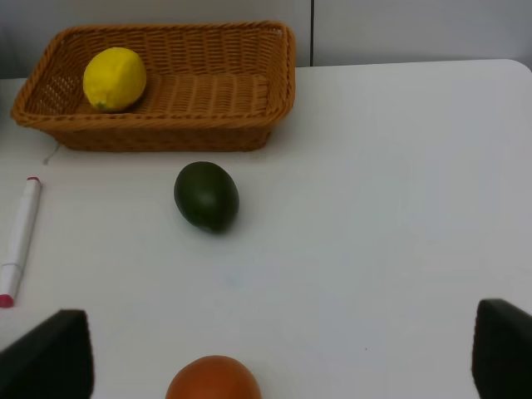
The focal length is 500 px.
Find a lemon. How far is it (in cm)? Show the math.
Location: (115, 77)
Endpoints: (82, 79), (145, 79)
Size in the image = 145 - 82 = 63 px
Real size ~ 7.7 cm
Distance = focal length * real size / size in the image = 500 * 7.7 / 63 = 61.1 cm
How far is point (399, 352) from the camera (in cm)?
40.4
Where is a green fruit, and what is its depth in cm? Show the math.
Location: (206, 195)
Endpoints: (176, 177), (236, 213)
Size in the image = sqrt((236 - 176)**2 + (213 - 177)**2) = 70 px
Real size ~ 6.7 cm
Distance = focal length * real size / size in the image = 500 * 6.7 / 70 = 47.9 cm
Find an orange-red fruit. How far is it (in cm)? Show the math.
Location: (214, 379)
Endpoints: (174, 377), (254, 377)
Size in the image = 254 - 174 = 80 px
Real size ~ 5.6 cm
Distance = focal length * real size / size in the image = 500 * 5.6 / 80 = 35.0 cm
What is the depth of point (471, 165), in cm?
54.6
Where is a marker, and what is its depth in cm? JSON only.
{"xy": [19, 236], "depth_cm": 49.2}
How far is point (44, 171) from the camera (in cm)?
57.7
